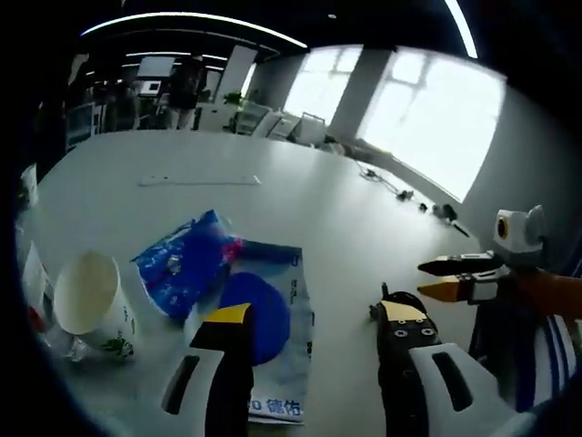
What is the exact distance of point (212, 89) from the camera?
12.331 feet

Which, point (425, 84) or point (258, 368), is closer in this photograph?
point (258, 368)

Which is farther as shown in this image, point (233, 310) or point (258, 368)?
point (258, 368)

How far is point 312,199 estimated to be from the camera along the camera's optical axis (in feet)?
1.593

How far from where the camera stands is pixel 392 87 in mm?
1991

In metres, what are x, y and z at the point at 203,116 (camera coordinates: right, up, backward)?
(-1.545, 1.575, -2.154)

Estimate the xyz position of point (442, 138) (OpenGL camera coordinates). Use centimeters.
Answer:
(149.6, 97.0, -163.9)

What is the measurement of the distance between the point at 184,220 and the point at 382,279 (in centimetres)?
34.2

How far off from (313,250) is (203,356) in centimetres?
26.6

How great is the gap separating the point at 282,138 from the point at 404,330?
2.681m

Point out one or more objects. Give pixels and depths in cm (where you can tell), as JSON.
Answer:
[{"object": "blue packets", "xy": [238, 291], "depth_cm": 18.9}, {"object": "paper cup", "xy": [89, 300]}]

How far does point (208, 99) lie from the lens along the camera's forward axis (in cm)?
361.7

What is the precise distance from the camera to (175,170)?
366 millimetres

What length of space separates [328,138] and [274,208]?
2.221 m

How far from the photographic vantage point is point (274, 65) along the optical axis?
393.0 cm

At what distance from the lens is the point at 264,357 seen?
140 mm

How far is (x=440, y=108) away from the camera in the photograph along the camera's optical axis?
1575mm

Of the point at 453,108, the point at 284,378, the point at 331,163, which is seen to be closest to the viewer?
the point at 284,378
